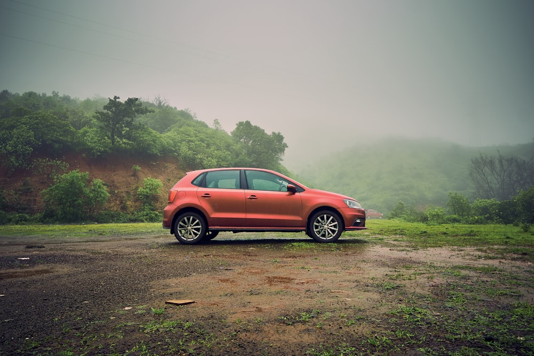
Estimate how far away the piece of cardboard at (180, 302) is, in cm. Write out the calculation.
Opposite edges: (164, 302), (195, 302)
Actual span ≈ 32.7 cm
Span in the image = 195 - 164 = 31 px
Focal length ≈ 330 px
Depth = focal length · actual span / span in the image = 330 · 32.7 / 31 = 348.1 cm
